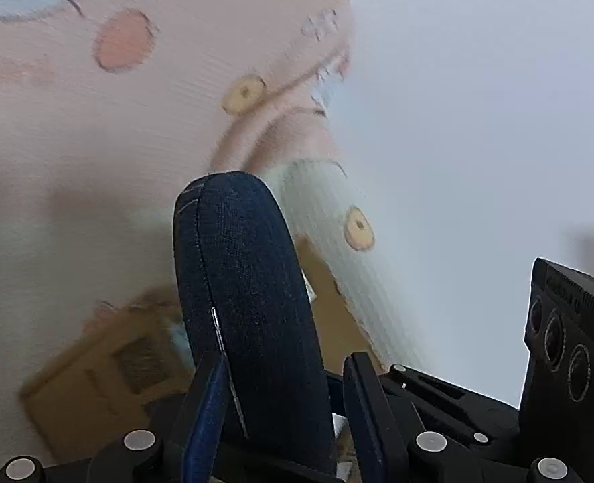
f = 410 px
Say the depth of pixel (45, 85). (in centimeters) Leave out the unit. 29.7
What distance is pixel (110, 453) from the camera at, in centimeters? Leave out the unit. 7.1
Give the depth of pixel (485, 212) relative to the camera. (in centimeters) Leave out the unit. 59.1
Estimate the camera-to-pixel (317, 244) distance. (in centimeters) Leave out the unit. 51.4
